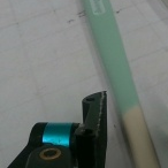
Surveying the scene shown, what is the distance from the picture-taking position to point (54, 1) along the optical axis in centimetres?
16.9

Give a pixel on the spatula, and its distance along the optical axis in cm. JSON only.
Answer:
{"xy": [113, 57], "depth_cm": 12.9}

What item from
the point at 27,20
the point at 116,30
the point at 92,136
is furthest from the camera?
the point at 27,20

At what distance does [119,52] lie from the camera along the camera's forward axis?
13.1 centimetres

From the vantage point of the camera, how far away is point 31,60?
0.143 m

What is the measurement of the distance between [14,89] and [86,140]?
0.253 ft

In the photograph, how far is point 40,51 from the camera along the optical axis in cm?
14.6

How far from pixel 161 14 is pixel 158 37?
19mm

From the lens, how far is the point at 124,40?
140 millimetres

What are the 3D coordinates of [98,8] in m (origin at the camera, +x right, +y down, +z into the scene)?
(0.009, -0.044, 0.151)

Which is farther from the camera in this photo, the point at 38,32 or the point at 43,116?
the point at 38,32

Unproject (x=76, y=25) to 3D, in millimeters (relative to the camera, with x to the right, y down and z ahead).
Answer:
(-4, -34, 153)

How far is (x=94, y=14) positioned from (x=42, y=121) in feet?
0.230

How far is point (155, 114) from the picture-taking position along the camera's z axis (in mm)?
111

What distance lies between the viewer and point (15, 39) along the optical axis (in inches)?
6.11

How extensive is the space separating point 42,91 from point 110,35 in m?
0.048

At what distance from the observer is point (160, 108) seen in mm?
112

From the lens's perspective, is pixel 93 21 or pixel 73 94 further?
pixel 93 21
